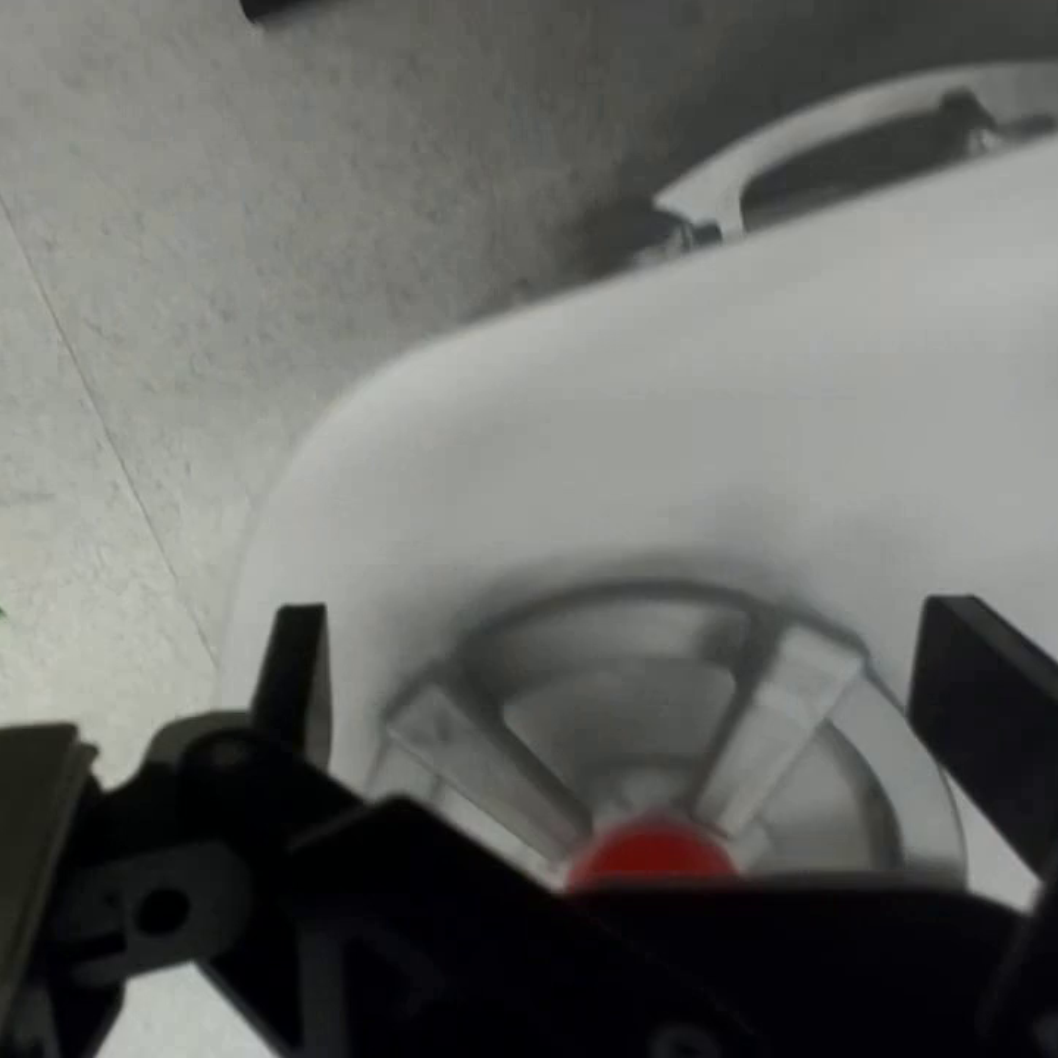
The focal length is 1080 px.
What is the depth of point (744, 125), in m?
0.629
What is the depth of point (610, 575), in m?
0.231
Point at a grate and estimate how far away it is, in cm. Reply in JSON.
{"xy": [617, 625], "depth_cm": 22.4}
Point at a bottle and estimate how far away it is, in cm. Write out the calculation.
Location: (653, 853)
Endpoints: (583, 856), (721, 847)
Size in the image = √((721 - 583)² + (856 - 847)²) = 138 px
Physical size ≈ 2.8 cm
Distance from the camera = focal length × physical size / size in the image = 1080 × 2.8 / 138 = 21.9 cm
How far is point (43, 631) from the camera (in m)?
0.759
